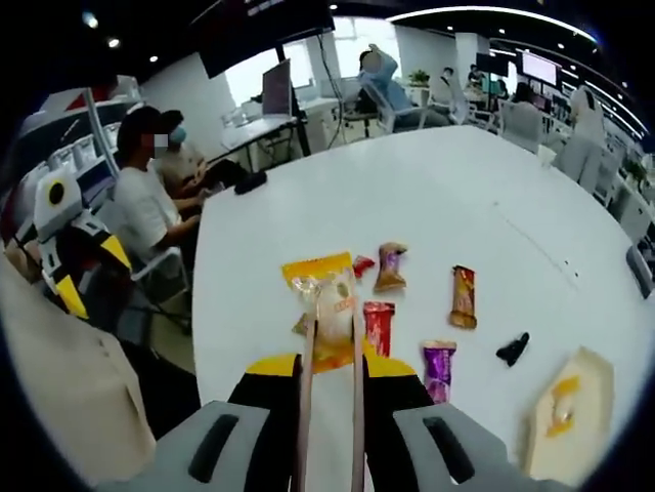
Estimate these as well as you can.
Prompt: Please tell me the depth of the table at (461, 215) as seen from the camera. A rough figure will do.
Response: 0.34 m

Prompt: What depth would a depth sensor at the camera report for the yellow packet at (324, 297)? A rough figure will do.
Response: 0.12 m

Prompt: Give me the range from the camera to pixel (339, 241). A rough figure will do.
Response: 0.34 m

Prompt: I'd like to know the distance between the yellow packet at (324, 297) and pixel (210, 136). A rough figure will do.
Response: 4.67 m

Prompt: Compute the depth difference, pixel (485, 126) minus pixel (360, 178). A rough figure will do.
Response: 1.03 m

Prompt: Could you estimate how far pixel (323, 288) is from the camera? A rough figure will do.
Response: 0.12 m

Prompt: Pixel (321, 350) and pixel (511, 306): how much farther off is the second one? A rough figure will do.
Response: 0.09 m

